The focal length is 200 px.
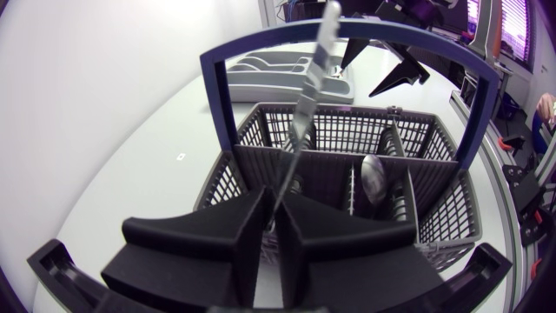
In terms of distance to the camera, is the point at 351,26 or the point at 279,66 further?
the point at 279,66

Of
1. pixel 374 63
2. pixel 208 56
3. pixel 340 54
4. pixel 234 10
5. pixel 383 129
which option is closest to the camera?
pixel 208 56

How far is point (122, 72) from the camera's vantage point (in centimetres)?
44.1

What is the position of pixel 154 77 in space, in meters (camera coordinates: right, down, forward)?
(-0.394, -0.218, 0.563)

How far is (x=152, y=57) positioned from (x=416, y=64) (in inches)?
28.16

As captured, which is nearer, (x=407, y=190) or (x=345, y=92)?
(x=407, y=190)

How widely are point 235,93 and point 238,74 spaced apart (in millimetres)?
83

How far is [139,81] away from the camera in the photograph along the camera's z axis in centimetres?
50.9

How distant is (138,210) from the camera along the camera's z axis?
0.902 feet

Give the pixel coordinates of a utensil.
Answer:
(307, 96)

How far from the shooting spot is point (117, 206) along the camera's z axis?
0.285m

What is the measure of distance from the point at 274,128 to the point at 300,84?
27.1 centimetres

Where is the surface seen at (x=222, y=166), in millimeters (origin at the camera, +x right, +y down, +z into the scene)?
(-41, 21, 167)

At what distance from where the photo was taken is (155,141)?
1.407ft

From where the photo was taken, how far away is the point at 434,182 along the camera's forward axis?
13.1 centimetres

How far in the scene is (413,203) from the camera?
11.2 cm

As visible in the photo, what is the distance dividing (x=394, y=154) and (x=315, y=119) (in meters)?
0.096

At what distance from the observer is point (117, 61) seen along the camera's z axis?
1.364 ft
